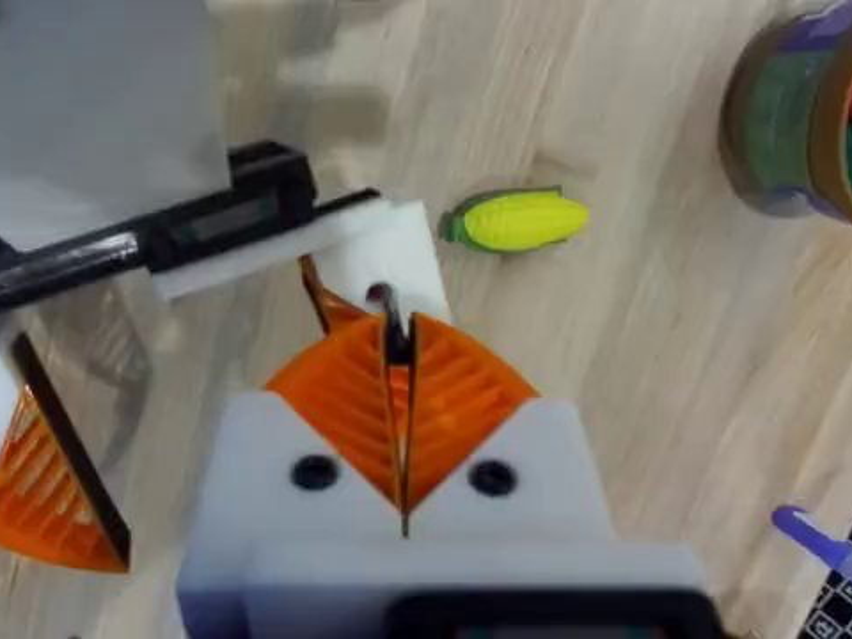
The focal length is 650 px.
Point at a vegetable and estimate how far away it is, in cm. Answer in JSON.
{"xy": [517, 220], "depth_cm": 38.1}
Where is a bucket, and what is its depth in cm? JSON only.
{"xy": [780, 132], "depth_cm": 38.3}
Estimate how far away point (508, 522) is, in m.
0.13
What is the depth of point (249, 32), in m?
0.34
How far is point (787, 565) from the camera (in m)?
0.57
